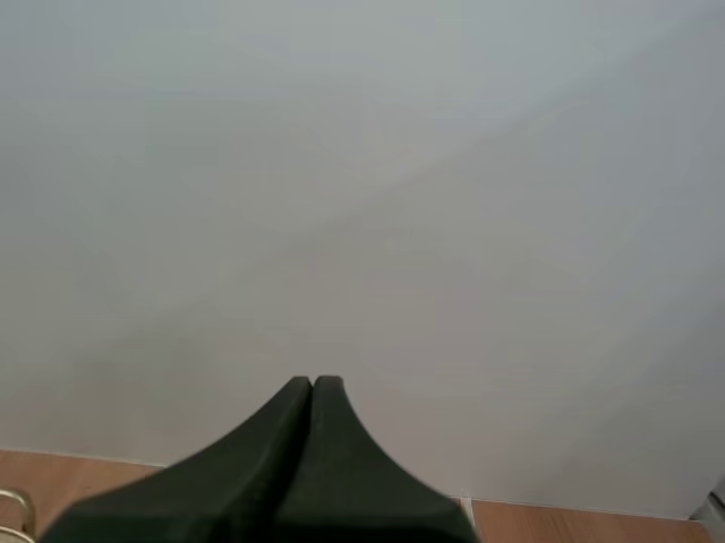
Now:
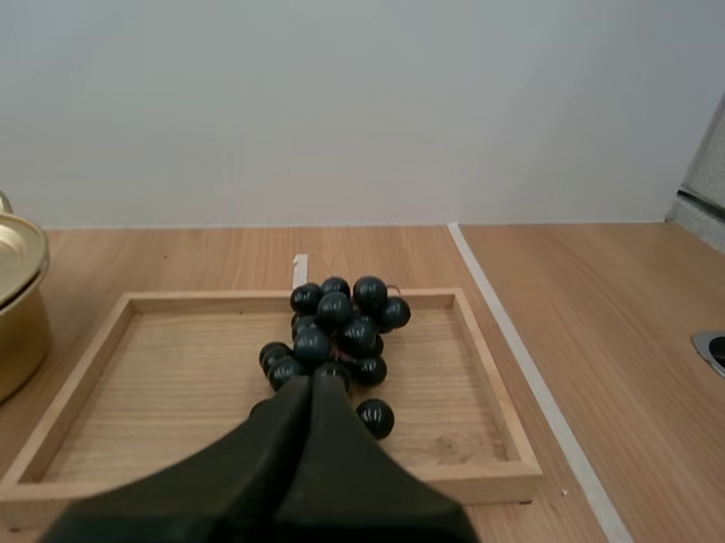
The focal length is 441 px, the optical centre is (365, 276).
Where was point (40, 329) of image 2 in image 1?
out of view
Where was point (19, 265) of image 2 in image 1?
out of view
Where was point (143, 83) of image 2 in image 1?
[183, 364]
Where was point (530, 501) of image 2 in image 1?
out of view
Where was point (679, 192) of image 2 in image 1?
[710, 494]
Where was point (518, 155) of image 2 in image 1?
[539, 451]
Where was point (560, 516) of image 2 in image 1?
out of view
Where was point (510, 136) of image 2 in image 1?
[533, 436]
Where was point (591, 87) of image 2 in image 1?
[621, 409]
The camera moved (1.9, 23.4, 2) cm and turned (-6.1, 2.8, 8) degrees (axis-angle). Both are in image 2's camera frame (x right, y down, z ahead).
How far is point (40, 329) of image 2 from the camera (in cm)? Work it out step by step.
Match in image 1: out of view, so can't triangulate
Depth ≈ 29.1 cm
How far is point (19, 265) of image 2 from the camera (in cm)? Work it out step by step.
Match in image 1: out of view, so can't triangulate
Depth ≈ 27.3 cm
